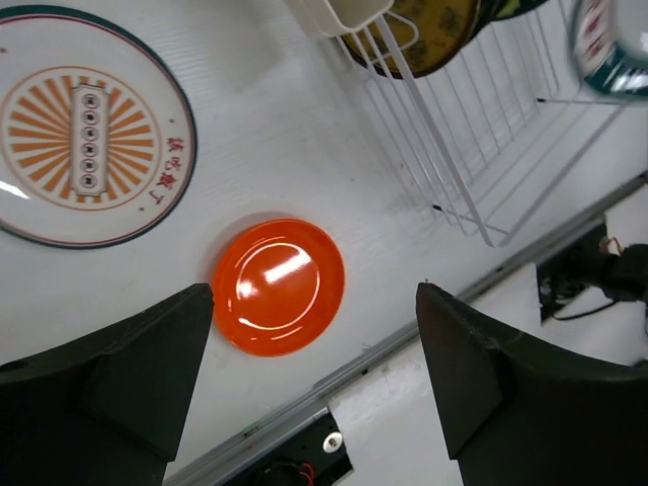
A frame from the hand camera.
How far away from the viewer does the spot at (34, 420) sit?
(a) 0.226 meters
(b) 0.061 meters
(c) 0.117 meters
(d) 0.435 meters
(b)
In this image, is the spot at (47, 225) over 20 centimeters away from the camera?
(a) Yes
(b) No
(a)
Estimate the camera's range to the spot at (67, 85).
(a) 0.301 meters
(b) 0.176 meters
(a)
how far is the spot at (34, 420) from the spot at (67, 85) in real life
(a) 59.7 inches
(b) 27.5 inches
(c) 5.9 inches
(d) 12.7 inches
(d)
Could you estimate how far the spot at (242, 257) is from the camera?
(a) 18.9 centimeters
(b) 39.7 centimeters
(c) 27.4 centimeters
(b)
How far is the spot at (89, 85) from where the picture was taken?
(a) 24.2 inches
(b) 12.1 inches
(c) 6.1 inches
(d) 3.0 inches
(b)
